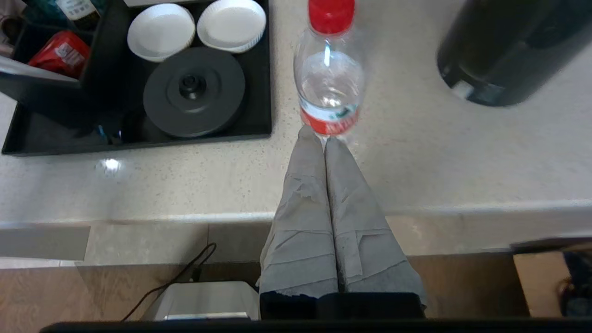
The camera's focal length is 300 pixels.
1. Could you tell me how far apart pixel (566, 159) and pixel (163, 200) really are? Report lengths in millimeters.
It's about 489 mm.
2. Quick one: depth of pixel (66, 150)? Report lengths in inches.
That's 15.3 in.
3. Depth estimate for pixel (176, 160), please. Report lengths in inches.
Depth: 15.1 in.
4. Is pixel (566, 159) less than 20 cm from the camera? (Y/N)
N
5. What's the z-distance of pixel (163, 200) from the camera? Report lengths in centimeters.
Roughly 36.8 cm.
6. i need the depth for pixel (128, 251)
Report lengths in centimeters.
123.6 cm.
